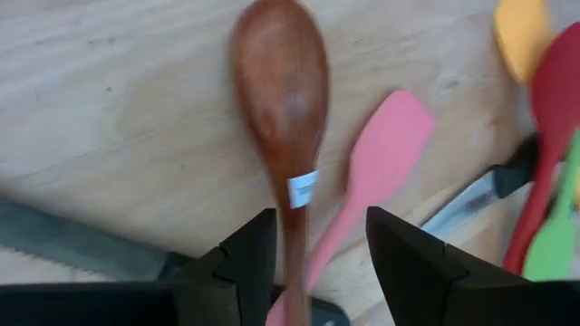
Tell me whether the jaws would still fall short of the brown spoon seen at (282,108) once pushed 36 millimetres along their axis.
no

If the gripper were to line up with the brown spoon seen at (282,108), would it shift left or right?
left

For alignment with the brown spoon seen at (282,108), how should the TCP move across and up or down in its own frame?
14 millimetres left; 38 millimetres up

